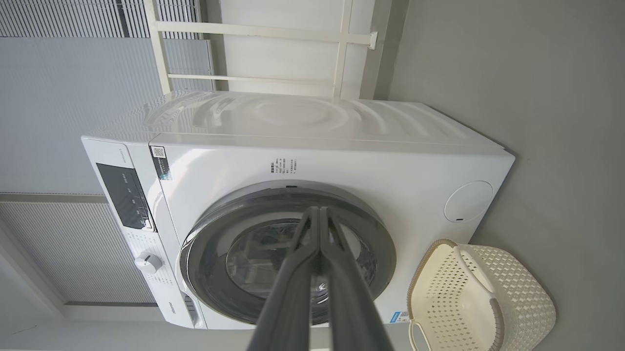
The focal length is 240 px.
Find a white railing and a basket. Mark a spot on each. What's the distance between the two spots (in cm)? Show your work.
White railing: pixel (342, 37), depth: about 100.2 cm
Basket: pixel (480, 305), depth: about 56.1 cm
Offset across the image: about 93.9 cm
Depth offset = 100.2 - 56.1 = 44.1 cm
Total distance = sqrt(offset across the image^2 + depth offset^2) = sqrt(93.9^2 + 44.1^2) = 103.7 cm
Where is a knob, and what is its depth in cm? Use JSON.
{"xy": [148, 263], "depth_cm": 50.5}
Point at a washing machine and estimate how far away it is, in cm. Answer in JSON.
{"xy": [218, 161], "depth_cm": 40.5}
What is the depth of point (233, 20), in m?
1.00
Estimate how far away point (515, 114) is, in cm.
46.5
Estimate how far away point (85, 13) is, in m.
0.91
